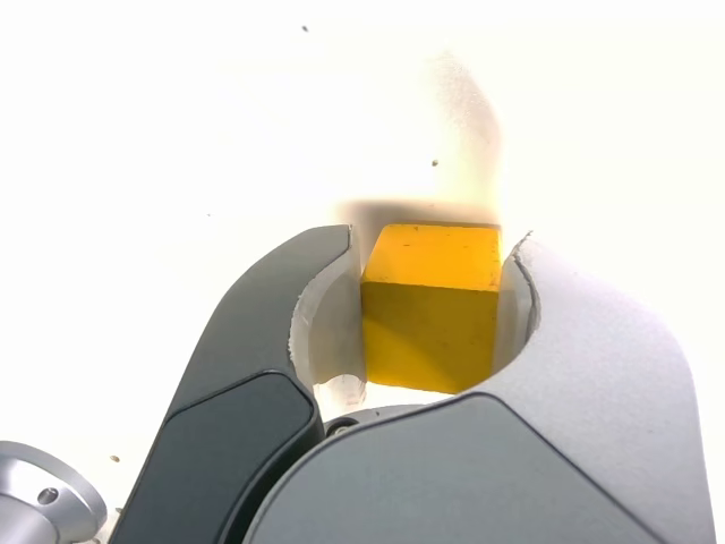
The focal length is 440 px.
- depth to pixel (121, 88): 0.16 metres
- pixel of the yellow cube: (434, 303)
